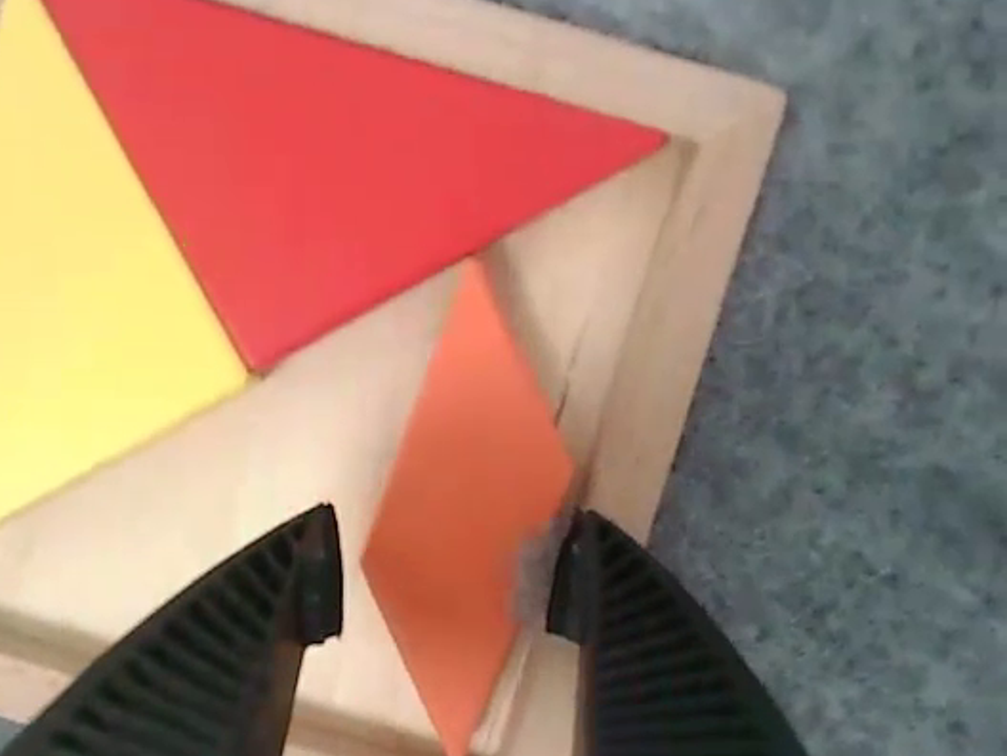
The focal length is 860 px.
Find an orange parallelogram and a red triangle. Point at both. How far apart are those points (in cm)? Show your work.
Orange parallelogram: pixel (466, 485), depth ≈ 13.5 cm
Red triangle: pixel (319, 153), depth ≈ 13.6 cm
Offset in the image plane ≈ 5.7 cm
Depth offset = 13.6 - 13.5 = 0.1 cm
Total distance = √(offset in the image plane² + depth offset²) = √(5.7² + 0.1²) = 5.7 cm
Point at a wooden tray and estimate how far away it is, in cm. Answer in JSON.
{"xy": [725, 226], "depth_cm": 12.9}
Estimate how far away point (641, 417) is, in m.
0.132
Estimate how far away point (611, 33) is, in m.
0.132
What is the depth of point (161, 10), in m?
0.138
